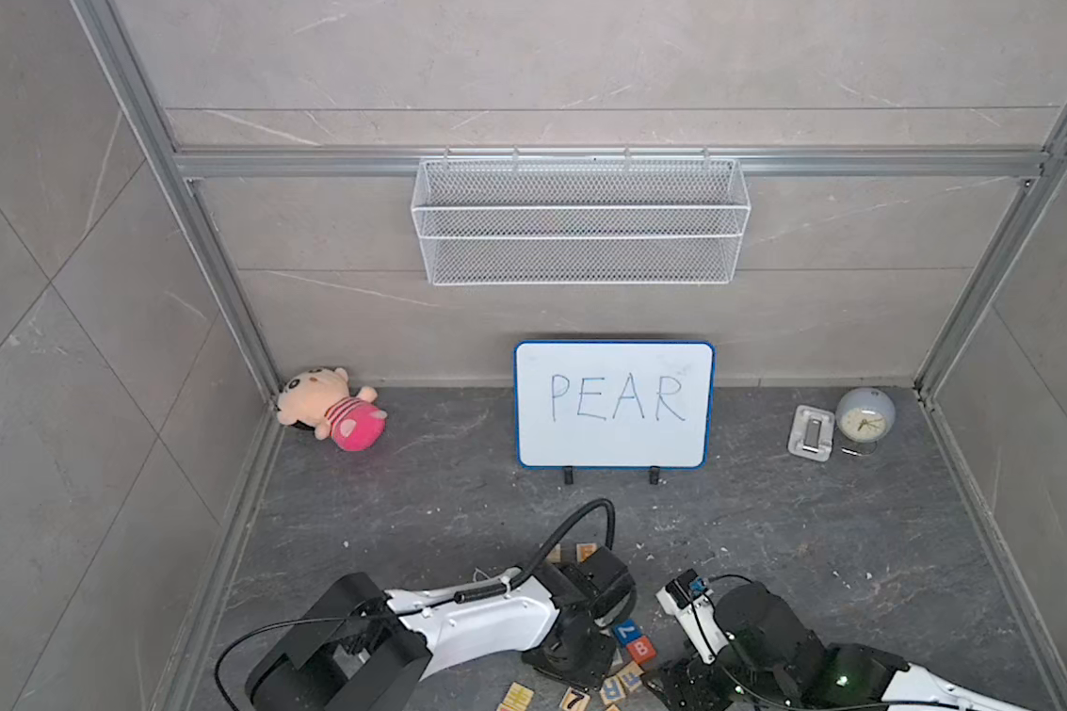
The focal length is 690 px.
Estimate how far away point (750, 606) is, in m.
0.637
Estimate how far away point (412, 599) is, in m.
0.533
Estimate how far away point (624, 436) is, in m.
1.068
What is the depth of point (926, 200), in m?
1.003
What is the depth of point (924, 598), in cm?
97.4
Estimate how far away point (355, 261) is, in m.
1.071
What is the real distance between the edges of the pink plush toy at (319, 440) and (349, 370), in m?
0.142
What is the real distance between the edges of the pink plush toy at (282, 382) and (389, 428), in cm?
19.0
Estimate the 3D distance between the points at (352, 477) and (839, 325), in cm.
85.7
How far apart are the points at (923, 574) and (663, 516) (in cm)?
38.3
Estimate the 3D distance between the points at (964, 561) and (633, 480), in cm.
50.3
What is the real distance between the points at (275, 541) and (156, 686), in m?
0.241
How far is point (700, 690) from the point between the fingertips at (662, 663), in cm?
10.6
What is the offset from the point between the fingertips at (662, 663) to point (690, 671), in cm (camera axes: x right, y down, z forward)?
1.5, -2.5, -10.6
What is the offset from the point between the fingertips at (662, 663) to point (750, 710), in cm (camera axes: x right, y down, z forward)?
11.9, 7.8, 5.6
